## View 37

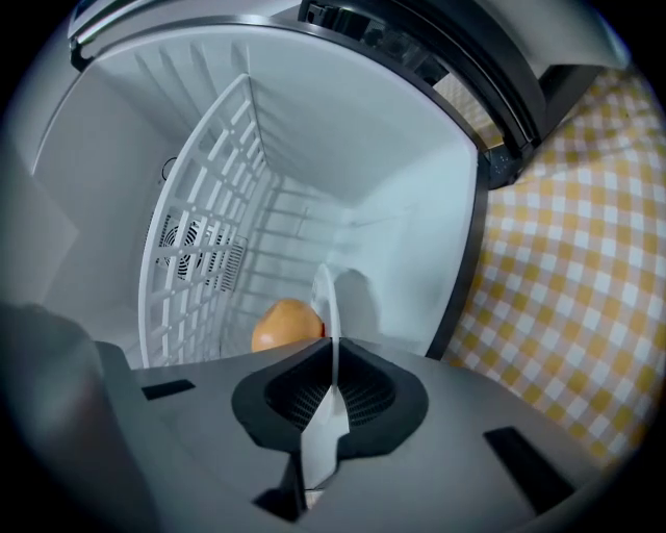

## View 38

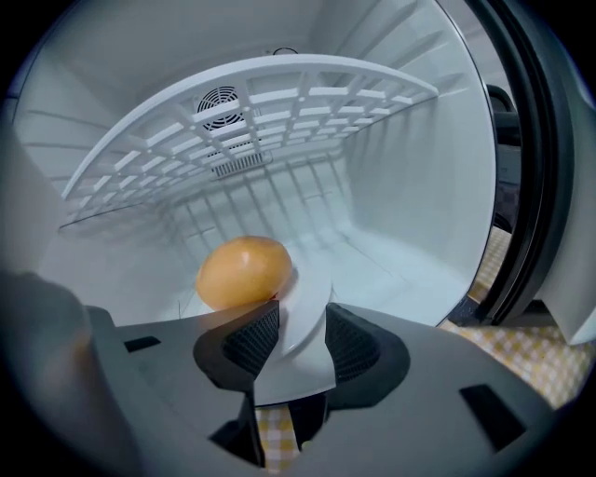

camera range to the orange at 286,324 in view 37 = 11.2 centimeters
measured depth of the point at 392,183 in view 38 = 14.7 centimeters
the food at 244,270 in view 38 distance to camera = 10.4 centimeters
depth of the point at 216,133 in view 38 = 8.5 centimeters
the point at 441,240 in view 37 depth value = 8.9 centimeters
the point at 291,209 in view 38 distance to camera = 23.6 centimeters
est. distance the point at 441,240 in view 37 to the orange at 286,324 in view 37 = 12.3 centimeters
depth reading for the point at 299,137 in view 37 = 13.7 centimeters
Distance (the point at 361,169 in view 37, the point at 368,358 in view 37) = 17.8 centimeters
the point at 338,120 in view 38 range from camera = 12.5 centimeters
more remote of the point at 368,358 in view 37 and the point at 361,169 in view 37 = the point at 361,169 in view 37
